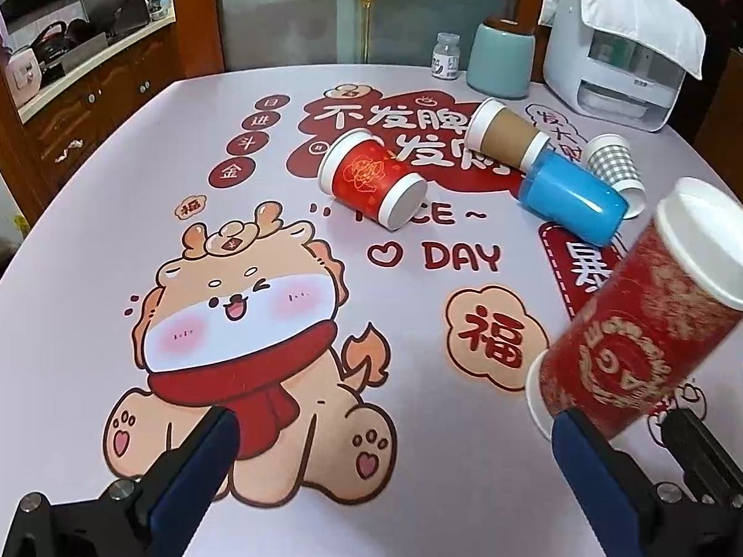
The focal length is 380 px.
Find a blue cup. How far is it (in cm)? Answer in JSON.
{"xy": [565, 194], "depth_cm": 32.1}
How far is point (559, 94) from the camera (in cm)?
58.5
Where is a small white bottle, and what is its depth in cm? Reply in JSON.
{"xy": [446, 56], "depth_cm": 56.8}
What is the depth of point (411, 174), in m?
0.304
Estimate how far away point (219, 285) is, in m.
0.292
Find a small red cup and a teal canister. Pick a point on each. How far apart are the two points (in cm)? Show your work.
Small red cup: pixel (357, 172), depth ≈ 30.4 cm
Teal canister: pixel (501, 62), depth ≈ 51.5 cm
Difference in the image plane ≈ 36.1 cm
Depth difference = 51.5 - 30.4 = 21.1 cm
Total distance = √(difference in the image plane² + depth difference²) = √(36.1² + 21.1²) = 41.8 cm
